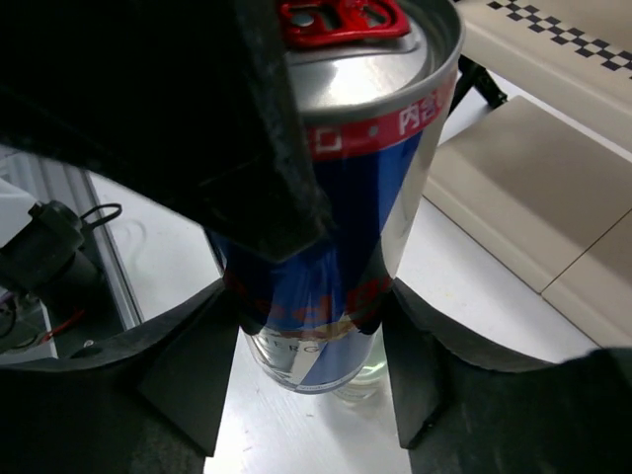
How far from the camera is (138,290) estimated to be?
1.520ft

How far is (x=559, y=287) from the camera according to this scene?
1.395ft

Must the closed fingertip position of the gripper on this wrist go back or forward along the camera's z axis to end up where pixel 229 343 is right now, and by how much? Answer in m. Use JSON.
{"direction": "back", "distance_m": 0.020}

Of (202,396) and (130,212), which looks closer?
(202,396)

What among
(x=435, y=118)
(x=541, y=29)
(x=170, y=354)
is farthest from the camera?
(x=541, y=29)

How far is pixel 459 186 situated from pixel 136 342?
0.487 metres

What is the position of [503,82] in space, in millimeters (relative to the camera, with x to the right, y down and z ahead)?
(311, -265, 667)

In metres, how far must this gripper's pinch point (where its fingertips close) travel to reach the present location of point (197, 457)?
0.069

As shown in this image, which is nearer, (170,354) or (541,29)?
(170,354)

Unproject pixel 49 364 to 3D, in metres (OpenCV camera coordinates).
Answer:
(-0.049, 0.023, 0.068)

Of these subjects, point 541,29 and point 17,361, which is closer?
point 541,29

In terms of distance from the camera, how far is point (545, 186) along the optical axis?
506 millimetres

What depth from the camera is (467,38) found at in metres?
0.352

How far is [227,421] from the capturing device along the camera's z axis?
38.1cm

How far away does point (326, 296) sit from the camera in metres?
0.089

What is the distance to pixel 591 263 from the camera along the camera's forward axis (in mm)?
441

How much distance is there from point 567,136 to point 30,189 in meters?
0.781

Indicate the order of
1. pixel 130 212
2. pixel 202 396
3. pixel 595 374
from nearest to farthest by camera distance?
pixel 595 374
pixel 202 396
pixel 130 212

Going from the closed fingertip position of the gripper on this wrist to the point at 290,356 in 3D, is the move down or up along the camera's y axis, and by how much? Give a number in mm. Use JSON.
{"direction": "down", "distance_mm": 20}

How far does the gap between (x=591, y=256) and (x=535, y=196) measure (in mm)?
98

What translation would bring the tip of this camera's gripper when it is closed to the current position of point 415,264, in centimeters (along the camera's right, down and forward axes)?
(11.7, 1.7, 32.5)

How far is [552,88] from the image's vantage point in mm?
310

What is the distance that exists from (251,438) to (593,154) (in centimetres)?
56.6

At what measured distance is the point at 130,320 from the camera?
438 mm

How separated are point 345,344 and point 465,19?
1.165 ft

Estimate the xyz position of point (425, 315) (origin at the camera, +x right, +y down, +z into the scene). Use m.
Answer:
(0.026, 0.021, 0.101)

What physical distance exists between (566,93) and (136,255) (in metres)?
0.489
